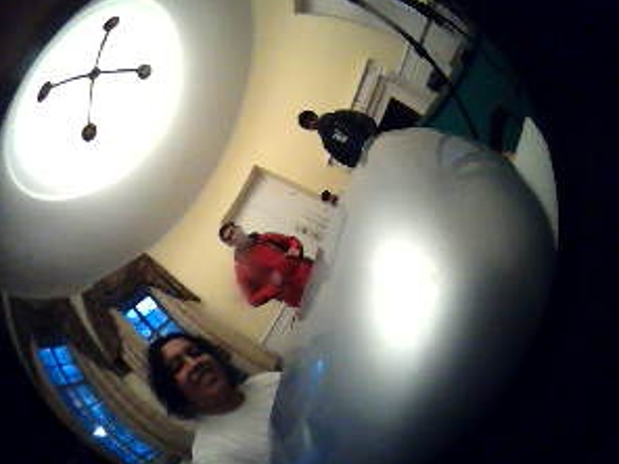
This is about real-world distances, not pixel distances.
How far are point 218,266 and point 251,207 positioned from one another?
136.4cm

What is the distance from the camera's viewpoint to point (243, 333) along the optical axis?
2.113 m

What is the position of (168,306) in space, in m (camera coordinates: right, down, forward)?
(-2.018, 1.164, 1.688)

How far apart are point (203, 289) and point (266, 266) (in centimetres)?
163.6

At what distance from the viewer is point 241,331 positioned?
2116 mm

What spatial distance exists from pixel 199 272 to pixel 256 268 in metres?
1.630

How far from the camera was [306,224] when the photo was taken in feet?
10.372

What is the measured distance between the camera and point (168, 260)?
2255 mm

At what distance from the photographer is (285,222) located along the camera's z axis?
313.0cm

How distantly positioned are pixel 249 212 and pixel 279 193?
733 mm

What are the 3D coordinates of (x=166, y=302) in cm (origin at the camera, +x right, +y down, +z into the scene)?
(-208.3, 111.8, 171.2)

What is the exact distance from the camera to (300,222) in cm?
316.0

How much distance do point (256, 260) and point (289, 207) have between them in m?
1.899

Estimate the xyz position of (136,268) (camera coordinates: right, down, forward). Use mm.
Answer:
(-2890, 703, 1743)

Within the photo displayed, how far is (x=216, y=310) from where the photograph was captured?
84.51 inches

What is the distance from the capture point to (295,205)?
3.253 m

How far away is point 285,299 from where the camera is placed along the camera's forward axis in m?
1.490

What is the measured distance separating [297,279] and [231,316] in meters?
1.585
